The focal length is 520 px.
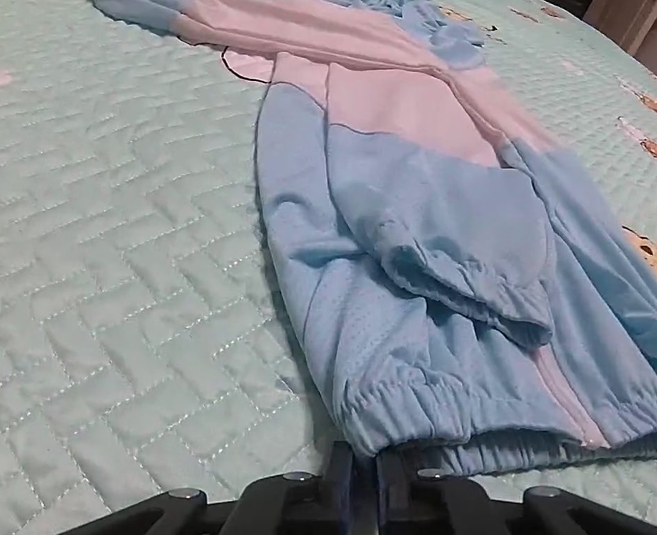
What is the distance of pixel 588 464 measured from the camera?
172 millimetres

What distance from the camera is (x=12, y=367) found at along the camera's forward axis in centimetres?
14.0

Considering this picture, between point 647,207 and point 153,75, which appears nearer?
point 153,75

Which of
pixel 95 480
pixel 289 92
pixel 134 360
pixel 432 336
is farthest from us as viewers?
pixel 289 92

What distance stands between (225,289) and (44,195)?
9.4 cm

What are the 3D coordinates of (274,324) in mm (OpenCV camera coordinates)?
(-20, 20, 187)

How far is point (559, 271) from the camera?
24.6 cm

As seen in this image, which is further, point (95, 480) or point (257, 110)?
point (257, 110)

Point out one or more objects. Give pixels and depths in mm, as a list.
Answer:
- bed [24,246]: 177 mm

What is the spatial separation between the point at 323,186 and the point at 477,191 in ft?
0.30

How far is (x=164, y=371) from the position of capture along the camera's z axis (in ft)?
0.52

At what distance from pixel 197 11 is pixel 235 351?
1.000 feet

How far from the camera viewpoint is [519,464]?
0.16 metres

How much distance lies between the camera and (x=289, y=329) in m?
0.19

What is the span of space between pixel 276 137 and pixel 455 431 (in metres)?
0.18

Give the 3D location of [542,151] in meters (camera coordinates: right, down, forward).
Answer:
(0.157, -0.089, 0.360)

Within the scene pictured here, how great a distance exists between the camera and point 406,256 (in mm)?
199

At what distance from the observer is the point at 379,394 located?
147mm
